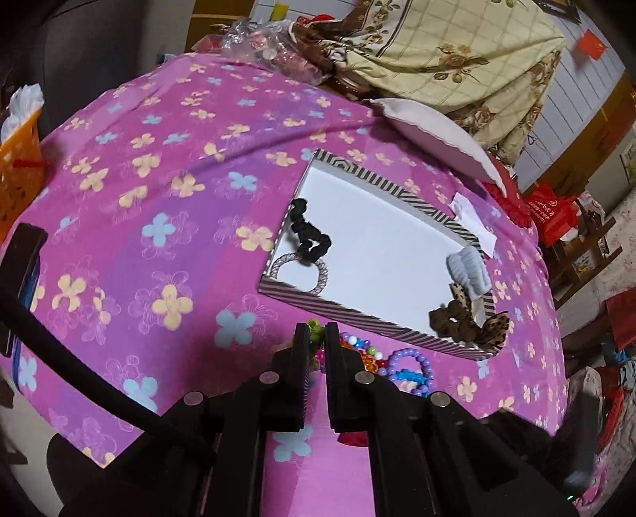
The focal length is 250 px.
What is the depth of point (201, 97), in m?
0.372
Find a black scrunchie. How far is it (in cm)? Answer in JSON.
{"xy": [305, 230], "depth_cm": 24.8}
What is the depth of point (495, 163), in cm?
70.8
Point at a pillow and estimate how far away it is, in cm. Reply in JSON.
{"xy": [422, 124], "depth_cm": 44.8}
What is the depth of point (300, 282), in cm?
25.1
